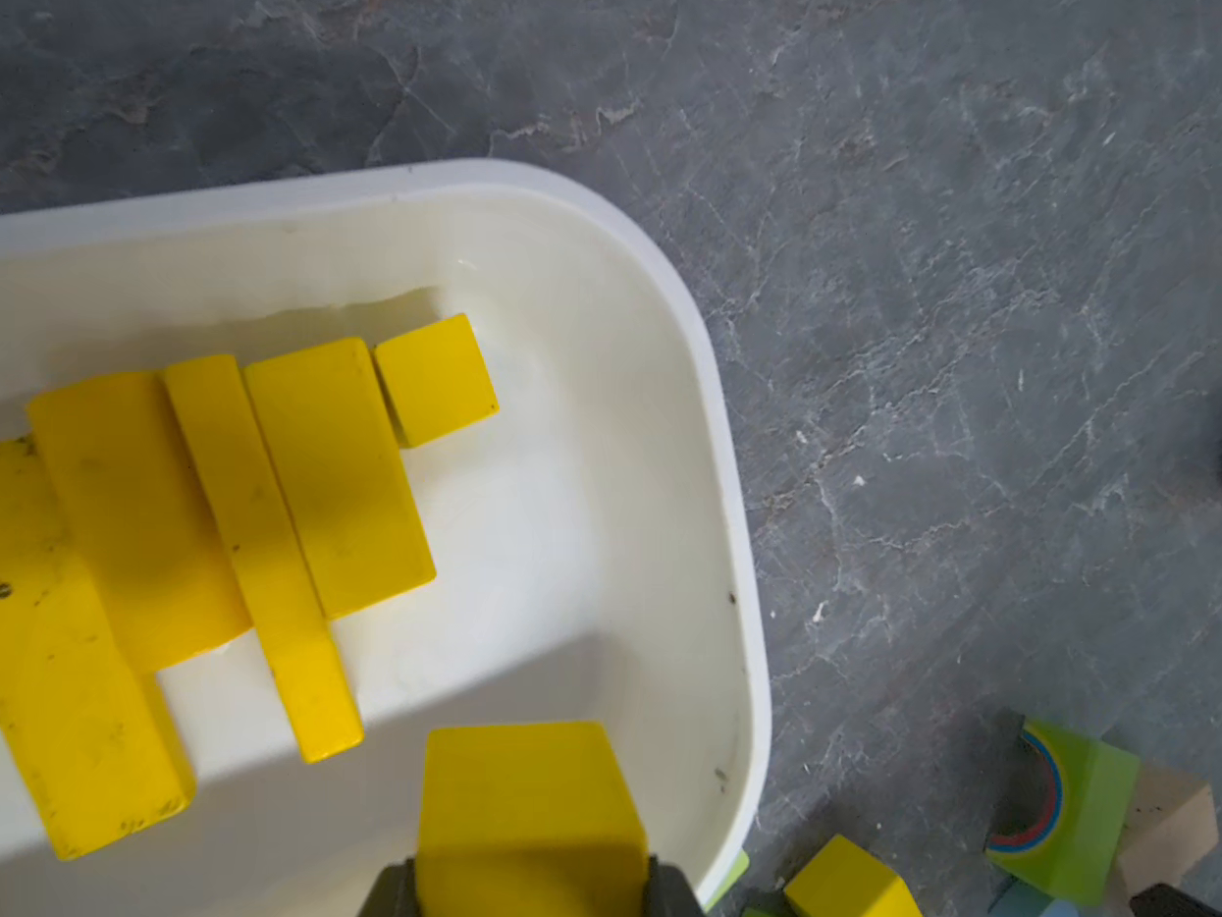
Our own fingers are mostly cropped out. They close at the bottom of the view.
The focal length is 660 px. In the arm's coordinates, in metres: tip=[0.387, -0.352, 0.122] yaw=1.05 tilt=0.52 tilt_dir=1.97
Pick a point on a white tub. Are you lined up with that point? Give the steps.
White tub: pixel (696, 371)
Spot straight below the gripper: (526, 908)
Offset right in the image ≈ 0.052 m
Offset up in the image ≈ 0.080 m
Image right, in the arm's axes = (cos(yaw), sin(yaw)) = (cos(1.05), sin(1.05)) = (0.498, 0.867)
Image up, in the arm's axes = (-sin(yaw), cos(yaw)) = (-0.867, 0.498)
Move = offset right × image right + offset up × image up = 0.052 × (0.498, 0.867) + 0.080 × (-0.867, 0.498) = (-0.043, 0.085) m
Target = tip + move = (0.387, -0.352) + (-0.043, 0.085) = (0.344, -0.267) m
Distance to move = √((-0.043)² + 0.085²) = 0.095 m
Lined up (within 0.02 m)? 0.095 ≥ 0.02, so no
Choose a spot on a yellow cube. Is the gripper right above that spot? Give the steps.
Yellow cube: pixel (527, 798)
Spot straight below the gripper: (526, 908)
Offset right in the image ≈ 0.000 m
Offset up in the image ≈ 0.015 m
Image right, in the arm's axes = (cos(yaw), sin(yaw)) = (cos(1.05), sin(1.05)) = (0.498, 0.867)
Image up, in the arm's axes = (-sin(yaw), cos(yaw)) = (-0.867, 0.498)
Move = offset right × image right + offset up × image up = 0.000 × (0.498, 0.867) + 0.015 × (-0.867, 0.498) = (-0.013, 0.007) m
Target = tip + move = (0.387, -0.352) + (-0.013, 0.007) = (0.374, -0.345) m
Distance to move = √((-0.013)² + 0.007²) = 0.015 m
Lined up (within 0.02 m)? 0.015 < 0.02, so yes
